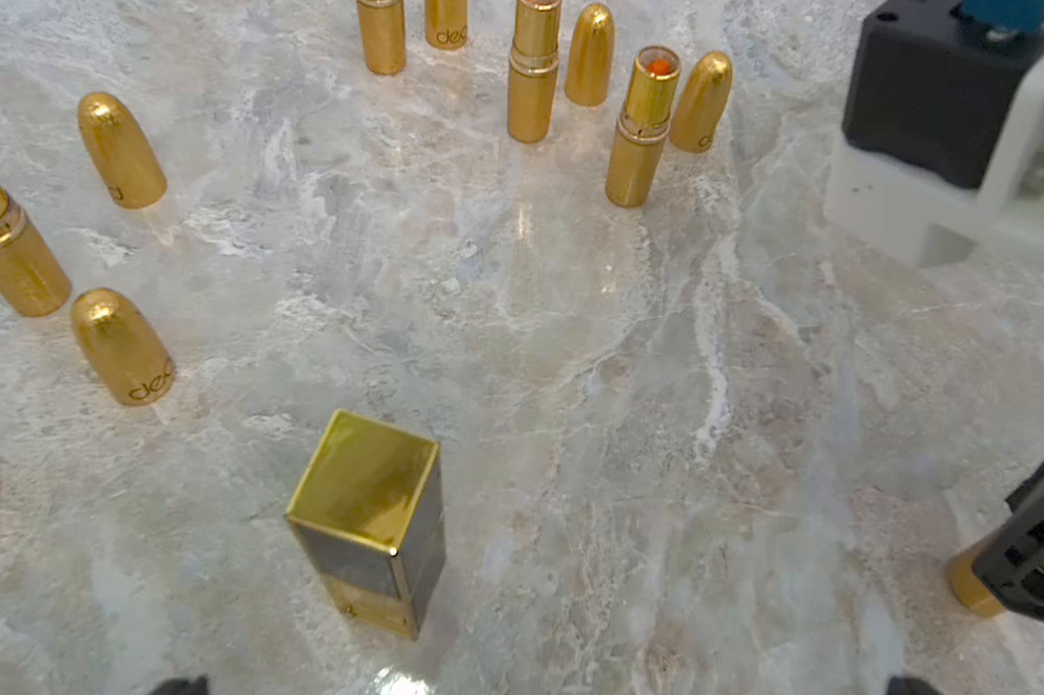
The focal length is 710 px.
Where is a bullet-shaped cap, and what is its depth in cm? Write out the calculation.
Location: (122, 349)
Edge pixels: (85, 292), (156, 398)
Apparent span = √((156 - 85)² + (398 - 292)²) = 128 px
True span ≈ 3.9 cm
Depth = focal length · true span / apparent span = 710 · 3.9 / 128 = 21.6 cm
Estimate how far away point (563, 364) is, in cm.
24.5
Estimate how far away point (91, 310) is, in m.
0.196
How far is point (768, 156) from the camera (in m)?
0.313
